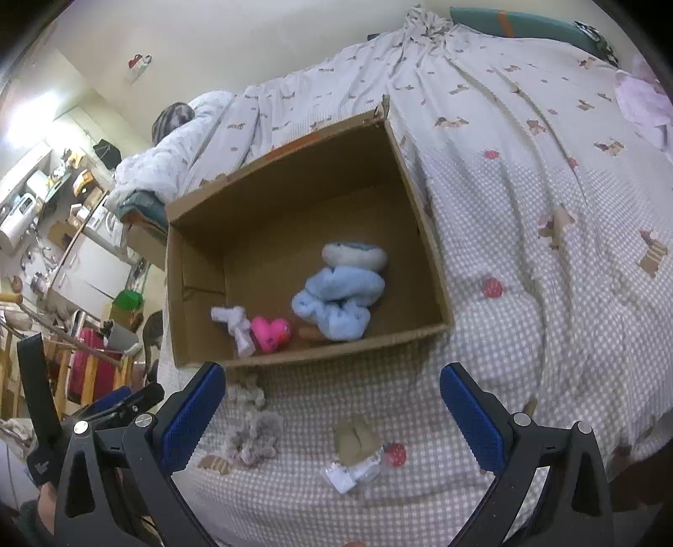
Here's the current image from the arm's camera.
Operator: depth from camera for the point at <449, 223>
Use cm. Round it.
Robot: Roughly 26 centimeters
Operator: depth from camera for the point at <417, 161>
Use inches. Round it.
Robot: Roughly 13 inches
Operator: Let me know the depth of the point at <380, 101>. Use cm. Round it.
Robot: Roughly 51 centimeters
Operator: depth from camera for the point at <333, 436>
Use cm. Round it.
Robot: Roughly 22 centimeters
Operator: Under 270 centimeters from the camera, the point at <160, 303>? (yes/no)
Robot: Yes
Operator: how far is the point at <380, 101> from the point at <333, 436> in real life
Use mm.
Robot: Roughly 688 millimeters
